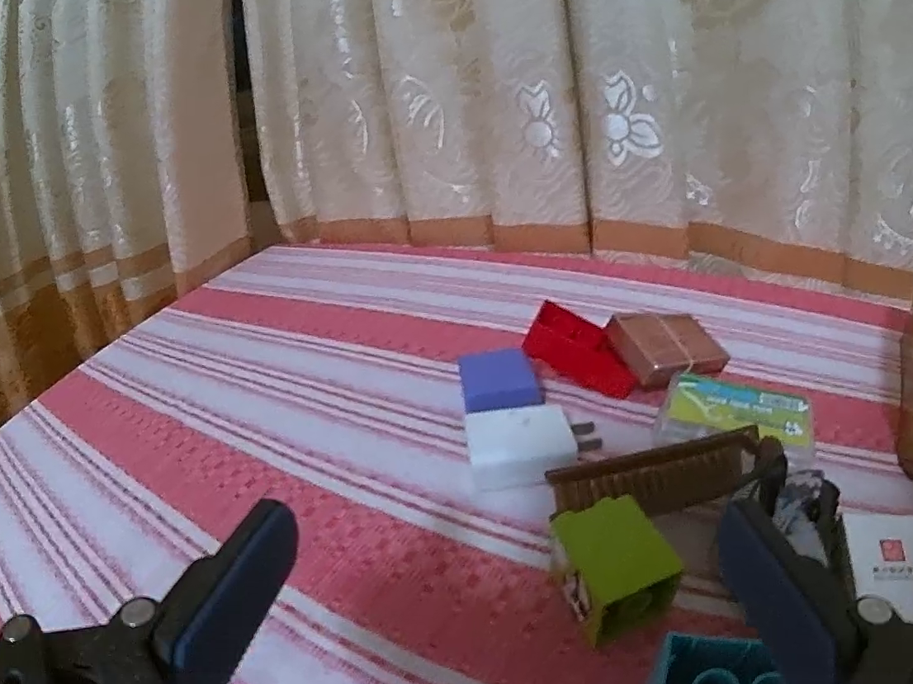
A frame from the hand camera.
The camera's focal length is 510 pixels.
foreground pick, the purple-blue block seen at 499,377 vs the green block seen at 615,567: green block
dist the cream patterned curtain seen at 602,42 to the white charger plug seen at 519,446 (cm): 32
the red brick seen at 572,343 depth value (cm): 26
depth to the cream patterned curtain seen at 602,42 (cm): 34
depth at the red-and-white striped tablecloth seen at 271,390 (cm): 30
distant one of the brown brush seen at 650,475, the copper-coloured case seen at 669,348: copper-coloured case
